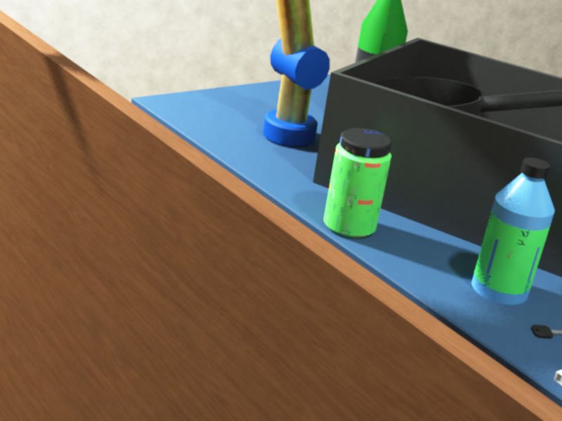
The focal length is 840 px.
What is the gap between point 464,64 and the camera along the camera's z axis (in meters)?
1.36

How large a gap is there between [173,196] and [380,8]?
694mm

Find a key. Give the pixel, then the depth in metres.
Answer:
[544,332], 0.956 metres

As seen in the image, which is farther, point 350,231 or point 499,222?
point 350,231

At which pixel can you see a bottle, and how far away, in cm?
[515,236], 96.6 cm

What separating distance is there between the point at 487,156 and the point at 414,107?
0.12m

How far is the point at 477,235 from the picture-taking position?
112.8cm

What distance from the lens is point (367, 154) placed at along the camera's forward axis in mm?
1048

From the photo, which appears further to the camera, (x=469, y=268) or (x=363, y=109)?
(x=363, y=109)

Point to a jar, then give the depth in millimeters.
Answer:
(357, 182), 1063 millimeters

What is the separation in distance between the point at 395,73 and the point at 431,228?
30.9 cm

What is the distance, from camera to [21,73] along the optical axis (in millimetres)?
1001

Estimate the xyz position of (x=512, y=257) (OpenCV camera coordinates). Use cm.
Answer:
(26.9, 5.5, 97.8)

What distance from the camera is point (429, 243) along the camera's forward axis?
112.0cm

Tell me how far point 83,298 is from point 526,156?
0.57 metres

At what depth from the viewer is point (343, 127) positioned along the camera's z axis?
3.884 feet

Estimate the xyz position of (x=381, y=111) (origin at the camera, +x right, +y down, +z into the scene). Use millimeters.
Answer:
(136, -134, 1145)

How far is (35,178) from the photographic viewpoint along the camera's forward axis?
3.375ft

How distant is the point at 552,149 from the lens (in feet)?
3.40

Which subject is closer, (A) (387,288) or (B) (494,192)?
(A) (387,288)
